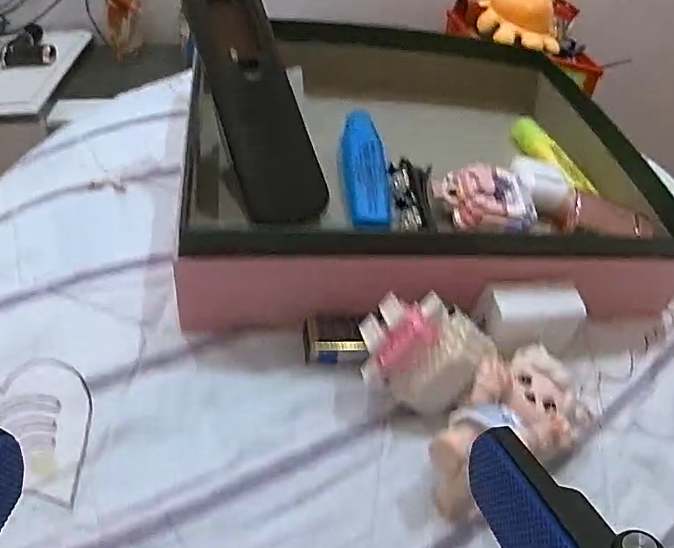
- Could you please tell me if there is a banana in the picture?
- No, there isn't.
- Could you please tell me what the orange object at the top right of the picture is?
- It looks like an orange octopus toy.
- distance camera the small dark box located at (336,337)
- 9.1 inches
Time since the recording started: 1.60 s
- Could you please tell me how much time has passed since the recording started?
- 1.60 seconds have passed since the recording started.
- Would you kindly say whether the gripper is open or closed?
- It is open.
